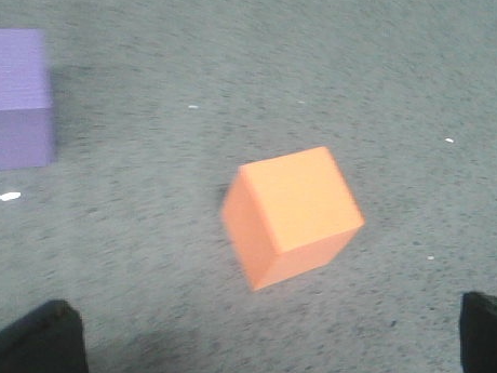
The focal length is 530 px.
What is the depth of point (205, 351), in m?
0.31
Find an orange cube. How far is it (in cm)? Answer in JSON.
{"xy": [290, 211], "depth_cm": 30.2}
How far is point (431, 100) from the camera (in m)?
0.47
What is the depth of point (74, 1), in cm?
41.1
